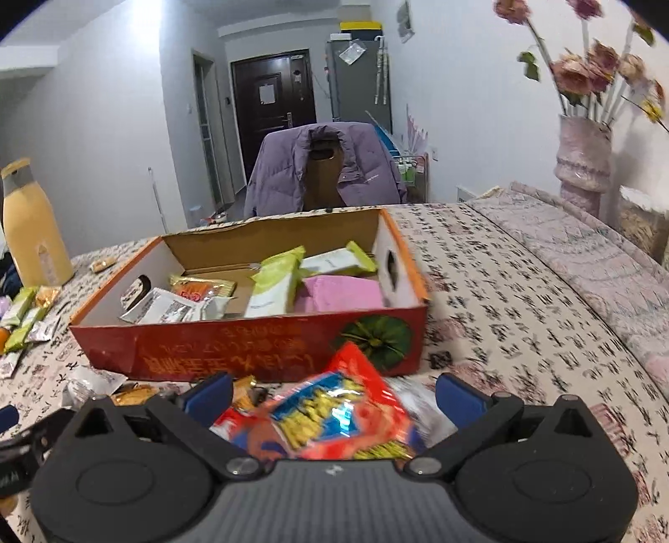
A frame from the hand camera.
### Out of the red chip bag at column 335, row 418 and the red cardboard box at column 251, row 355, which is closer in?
the red chip bag

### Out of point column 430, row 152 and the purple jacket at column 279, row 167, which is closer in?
the purple jacket at column 279, row 167

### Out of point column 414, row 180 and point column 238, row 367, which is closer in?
point column 238, row 367

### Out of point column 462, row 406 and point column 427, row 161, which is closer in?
point column 462, row 406

